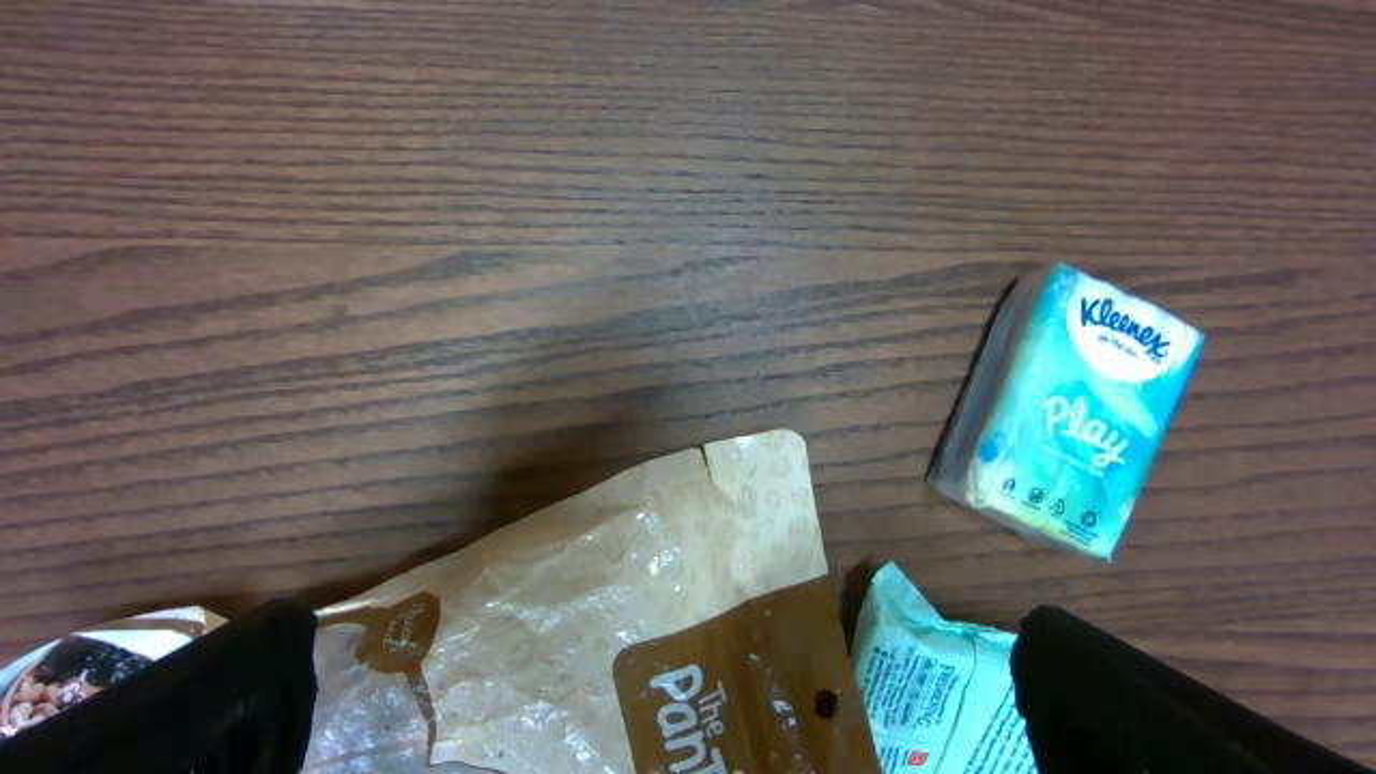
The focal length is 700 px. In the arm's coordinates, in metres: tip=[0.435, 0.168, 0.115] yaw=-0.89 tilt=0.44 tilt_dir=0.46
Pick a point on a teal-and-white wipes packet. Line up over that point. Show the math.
Teal-and-white wipes packet: at (1086, 357)
Where the gripper would land: (649, 518)
Gap right in the image ≈ 0.124 m
Gap up in the image ≈ 0.044 m
Image right, in the arm's axes = (cos(yaw), sin(yaw)) = (cos(-0.89), sin(-0.89)) = (0.629, -0.777)
Image up, in the arm's axes = (-sin(yaw), cos(yaw)) = (0.777, 0.629)
Move = gap right × image right + gap up × image up = 0.124 × (0.629, -0.777) + 0.044 × (0.777, 0.629) = (0.112, -0.069) m
New position = tip + move = (0.435, 0.168) + (0.112, -0.069) = (0.547, 0.099) m
Distance to move = √(0.112² + (-0.069)²) = 0.132 m
Lined up to begin with (within 0.02 m)? 0.132 ≥ 0.02, so no
